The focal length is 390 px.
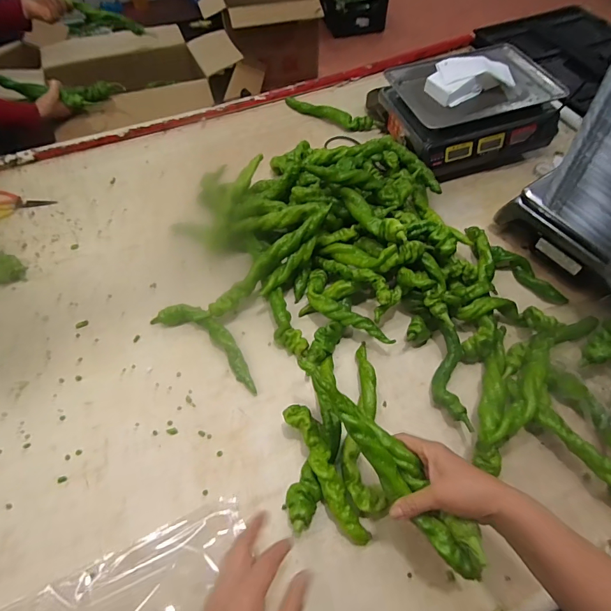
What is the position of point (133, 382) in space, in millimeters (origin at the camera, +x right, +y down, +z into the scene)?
(-289, 129, 650)

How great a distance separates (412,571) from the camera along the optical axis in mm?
508

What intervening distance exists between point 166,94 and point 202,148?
1.174 feet

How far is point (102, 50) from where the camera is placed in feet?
4.324

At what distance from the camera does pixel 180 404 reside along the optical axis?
0.625 meters

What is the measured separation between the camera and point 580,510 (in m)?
0.538

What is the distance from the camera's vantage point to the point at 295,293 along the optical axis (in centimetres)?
72.0

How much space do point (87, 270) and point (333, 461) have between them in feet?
1.963

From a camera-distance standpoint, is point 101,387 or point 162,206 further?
point 162,206

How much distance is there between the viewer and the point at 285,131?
1.003 meters

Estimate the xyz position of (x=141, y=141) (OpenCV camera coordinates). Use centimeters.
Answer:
(-41.7, -41.5, 98.0)

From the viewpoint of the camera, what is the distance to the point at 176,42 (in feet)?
4.459

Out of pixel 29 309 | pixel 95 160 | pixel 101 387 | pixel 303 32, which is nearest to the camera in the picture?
pixel 101 387

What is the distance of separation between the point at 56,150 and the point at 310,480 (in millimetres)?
960

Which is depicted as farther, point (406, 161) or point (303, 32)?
point (303, 32)

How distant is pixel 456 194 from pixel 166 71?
1.163 m

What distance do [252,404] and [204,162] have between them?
0.638 m

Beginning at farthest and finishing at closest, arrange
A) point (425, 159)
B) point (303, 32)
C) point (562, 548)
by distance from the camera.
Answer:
point (303, 32)
point (425, 159)
point (562, 548)

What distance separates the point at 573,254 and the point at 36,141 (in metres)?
1.328

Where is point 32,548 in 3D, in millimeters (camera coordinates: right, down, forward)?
(-370, 330, 525)

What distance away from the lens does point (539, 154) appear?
94.4 cm

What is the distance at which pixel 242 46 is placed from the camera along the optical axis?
2049 mm

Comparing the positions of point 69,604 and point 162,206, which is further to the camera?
point 162,206
